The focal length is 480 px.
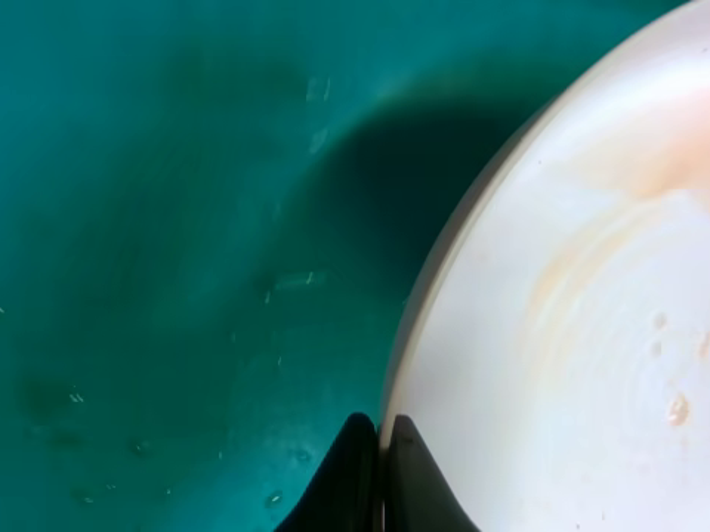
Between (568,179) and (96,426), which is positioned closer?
(568,179)

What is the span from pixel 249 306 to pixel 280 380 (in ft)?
0.109

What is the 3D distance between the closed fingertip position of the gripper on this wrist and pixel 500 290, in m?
0.043

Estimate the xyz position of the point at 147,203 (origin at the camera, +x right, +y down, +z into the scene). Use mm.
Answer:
(-72, -22, 172)

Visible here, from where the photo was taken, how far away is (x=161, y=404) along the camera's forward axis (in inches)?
7.43

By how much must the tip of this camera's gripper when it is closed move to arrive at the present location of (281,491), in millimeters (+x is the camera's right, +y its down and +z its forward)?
(-35, 62, 110)

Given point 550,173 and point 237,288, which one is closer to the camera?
point 550,173

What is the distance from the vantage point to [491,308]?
108 millimetres

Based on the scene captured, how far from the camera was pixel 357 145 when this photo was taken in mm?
177

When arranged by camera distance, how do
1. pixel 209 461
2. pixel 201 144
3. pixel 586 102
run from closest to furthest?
pixel 586 102
pixel 201 144
pixel 209 461

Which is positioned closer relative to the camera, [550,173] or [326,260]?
[550,173]

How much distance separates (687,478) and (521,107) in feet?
0.457

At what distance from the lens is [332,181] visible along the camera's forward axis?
0.587 ft

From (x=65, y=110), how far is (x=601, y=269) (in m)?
0.170

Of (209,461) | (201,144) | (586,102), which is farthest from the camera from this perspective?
(209,461)

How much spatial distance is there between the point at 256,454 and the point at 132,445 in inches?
1.88

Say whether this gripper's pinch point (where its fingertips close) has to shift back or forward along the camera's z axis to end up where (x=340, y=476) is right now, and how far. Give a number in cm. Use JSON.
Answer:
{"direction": "back", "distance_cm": 2.7}

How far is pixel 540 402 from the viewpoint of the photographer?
119mm

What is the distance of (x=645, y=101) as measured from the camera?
101mm

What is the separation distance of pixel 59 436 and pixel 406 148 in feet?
0.559

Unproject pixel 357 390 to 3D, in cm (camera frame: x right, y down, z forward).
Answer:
(0.1, 5.2, 19.9)

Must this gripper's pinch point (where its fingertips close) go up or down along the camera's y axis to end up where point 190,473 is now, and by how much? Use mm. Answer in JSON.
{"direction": "down", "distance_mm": 50}

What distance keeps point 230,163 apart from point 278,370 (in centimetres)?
8.1

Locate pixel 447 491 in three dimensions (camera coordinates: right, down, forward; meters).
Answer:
(0.012, 0.030, 0.063)

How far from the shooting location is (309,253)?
0.603 feet

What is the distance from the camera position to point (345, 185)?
18.0 centimetres

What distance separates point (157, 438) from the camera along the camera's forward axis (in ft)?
0.629
